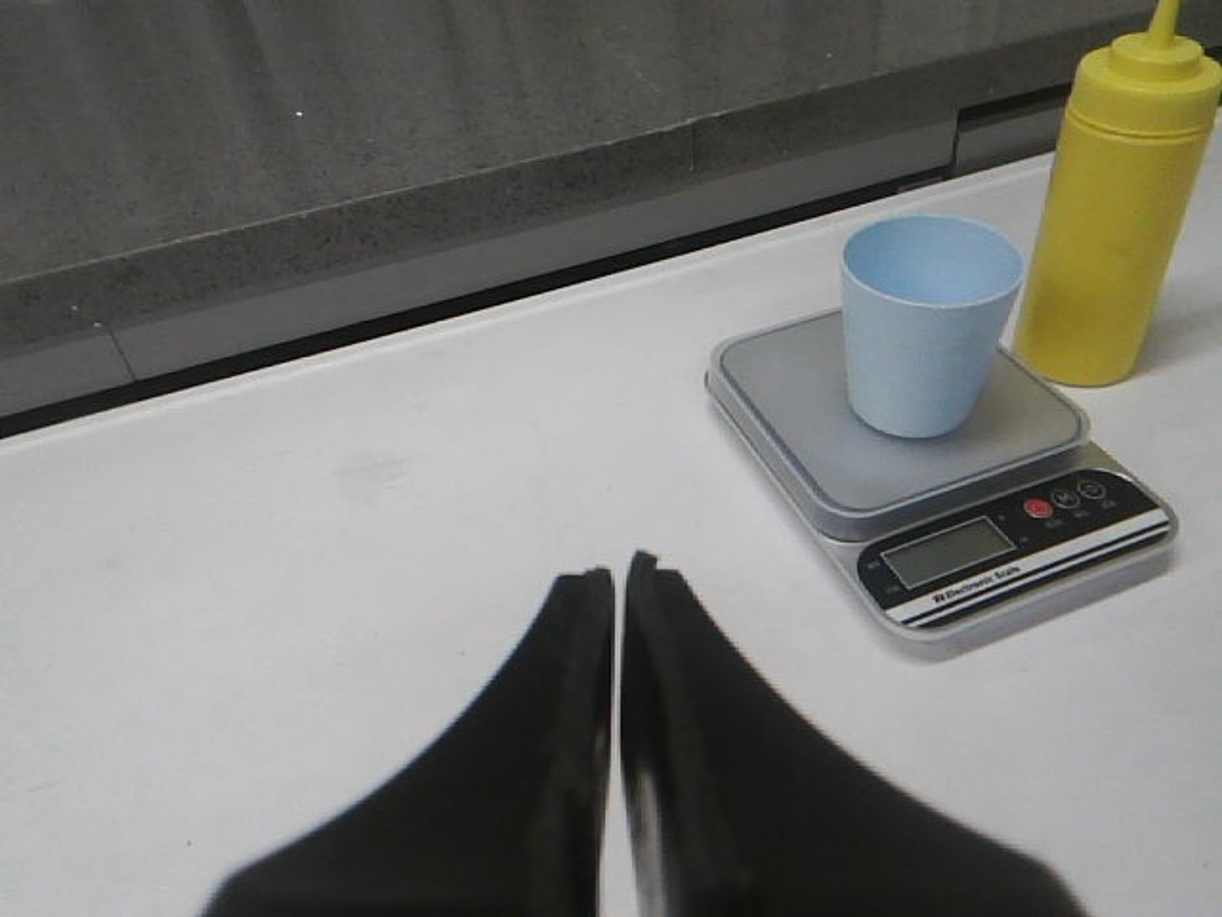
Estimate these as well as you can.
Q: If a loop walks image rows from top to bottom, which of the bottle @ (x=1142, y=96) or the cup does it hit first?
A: the bottle
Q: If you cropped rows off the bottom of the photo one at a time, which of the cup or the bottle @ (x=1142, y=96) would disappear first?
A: the cup
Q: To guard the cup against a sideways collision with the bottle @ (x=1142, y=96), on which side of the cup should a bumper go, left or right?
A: right
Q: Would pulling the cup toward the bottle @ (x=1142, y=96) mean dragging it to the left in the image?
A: no
